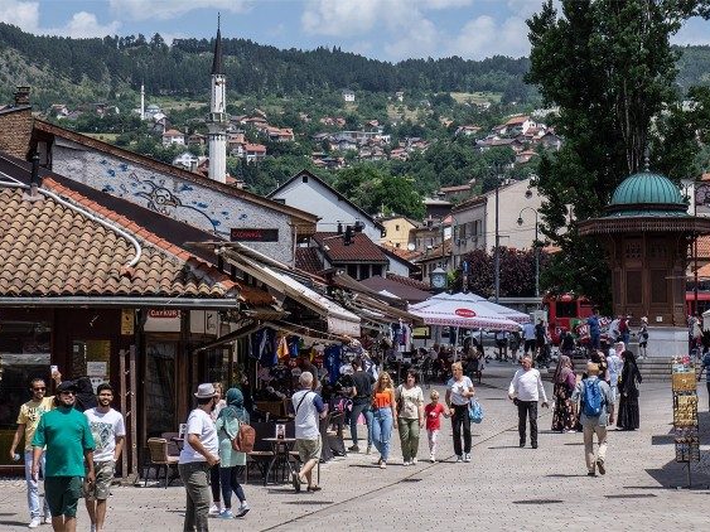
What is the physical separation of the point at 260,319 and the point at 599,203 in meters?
30.1

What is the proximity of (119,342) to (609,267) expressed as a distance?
29.6 m

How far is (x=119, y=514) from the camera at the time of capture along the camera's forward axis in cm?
1922

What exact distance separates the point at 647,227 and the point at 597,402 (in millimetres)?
24507

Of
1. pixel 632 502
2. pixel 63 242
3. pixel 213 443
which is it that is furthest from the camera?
pixel 63 242

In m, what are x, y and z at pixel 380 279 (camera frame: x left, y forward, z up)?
(-0.81, 51.38, -0.42)

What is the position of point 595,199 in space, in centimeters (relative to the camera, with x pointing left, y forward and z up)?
(-792, 5279, 218)

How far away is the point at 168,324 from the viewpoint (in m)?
23.6

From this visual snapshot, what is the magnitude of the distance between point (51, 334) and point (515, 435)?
11720 mm

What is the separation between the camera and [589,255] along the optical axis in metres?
53.8

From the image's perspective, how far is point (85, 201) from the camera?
2599cm

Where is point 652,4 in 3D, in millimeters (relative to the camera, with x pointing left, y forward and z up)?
(-9908, 53458, 8712)

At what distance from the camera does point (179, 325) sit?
23753 millimetres

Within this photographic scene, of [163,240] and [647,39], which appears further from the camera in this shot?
[647,39]

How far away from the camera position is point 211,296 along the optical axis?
74.6ft

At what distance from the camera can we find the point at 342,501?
69.4ft

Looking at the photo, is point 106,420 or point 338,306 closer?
point 106,420

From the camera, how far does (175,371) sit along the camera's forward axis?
23.9 m

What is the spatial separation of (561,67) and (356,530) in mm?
38135

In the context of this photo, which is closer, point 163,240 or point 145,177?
point 163,240

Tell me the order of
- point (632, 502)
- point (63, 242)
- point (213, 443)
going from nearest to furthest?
point (213, 443) → point (632, 502) → point (63, 242)

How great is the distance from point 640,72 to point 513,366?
45.1ft

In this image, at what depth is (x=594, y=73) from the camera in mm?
53072
